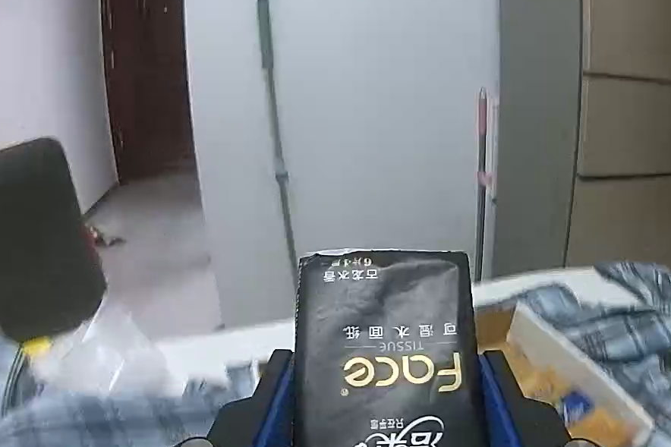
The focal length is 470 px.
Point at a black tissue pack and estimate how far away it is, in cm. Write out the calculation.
Position in the image: (386, 377)
Endpoints: (294, 369), (478, 369)
Apparent size = 478 - 294 = 184 px
True size ≈ 4.5 cm
Distance from the camera = focal length * true size / apparent size = 470 * 4.5 / 184 = 11.5 cm
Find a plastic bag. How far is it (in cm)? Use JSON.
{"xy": [104, 357], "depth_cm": 32.0}
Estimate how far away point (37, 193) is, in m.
0.746
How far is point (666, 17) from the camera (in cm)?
90.6
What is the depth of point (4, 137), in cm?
177.3
